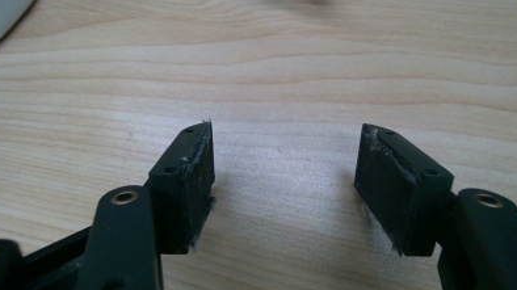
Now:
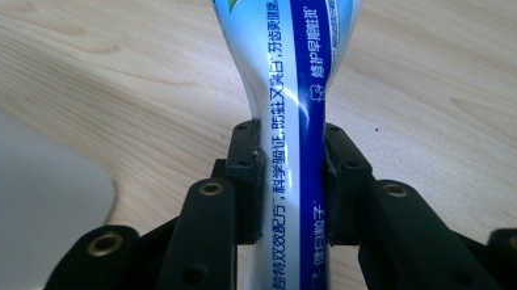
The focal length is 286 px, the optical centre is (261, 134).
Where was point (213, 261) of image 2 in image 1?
on the gripper
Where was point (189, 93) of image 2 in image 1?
out of view
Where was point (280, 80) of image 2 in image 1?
out of view
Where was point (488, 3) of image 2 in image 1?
out of view
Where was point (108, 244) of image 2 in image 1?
on the gripper
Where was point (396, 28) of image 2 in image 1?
out of view
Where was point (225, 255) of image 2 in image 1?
on the gripper
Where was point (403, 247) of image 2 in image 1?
on the gripper
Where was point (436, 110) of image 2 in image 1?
out of view
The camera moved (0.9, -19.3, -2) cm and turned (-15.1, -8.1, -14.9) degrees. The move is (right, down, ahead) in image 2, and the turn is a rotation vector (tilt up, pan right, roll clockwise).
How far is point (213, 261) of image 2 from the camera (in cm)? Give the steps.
Match in image 1: it moves with the camera, so can't triangulate
Depth ≈ 5.1 cm
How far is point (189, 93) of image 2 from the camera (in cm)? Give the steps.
Match in image 1: out of view, so can't triangulate
Depth ≈ 18.9 cm
